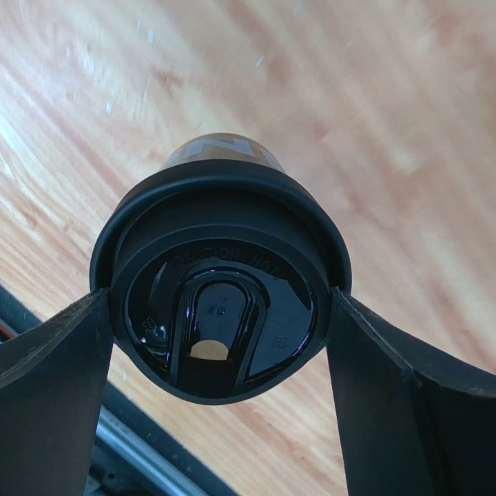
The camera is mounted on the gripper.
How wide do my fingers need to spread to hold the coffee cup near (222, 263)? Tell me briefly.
7.8 centimetres, roughly.
